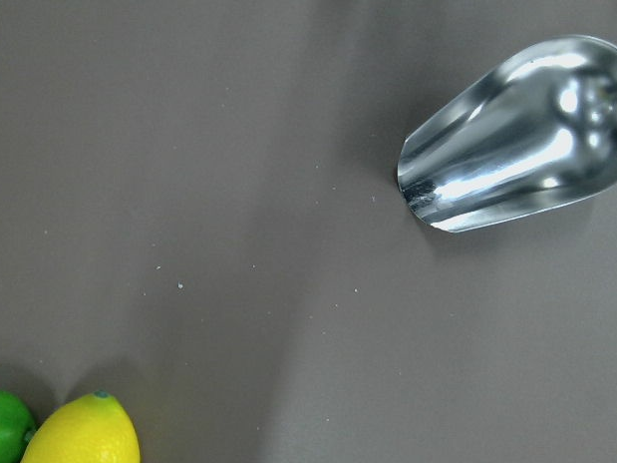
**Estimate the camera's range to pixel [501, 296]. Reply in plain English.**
It's roughly 30.9 cm from the lens.

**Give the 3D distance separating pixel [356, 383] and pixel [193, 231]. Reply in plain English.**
Around 15.0 cm, point to point.

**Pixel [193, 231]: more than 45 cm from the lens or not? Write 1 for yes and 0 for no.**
0

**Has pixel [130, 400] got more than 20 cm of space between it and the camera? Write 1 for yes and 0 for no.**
1

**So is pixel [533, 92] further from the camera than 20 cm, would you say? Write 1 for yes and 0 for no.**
1

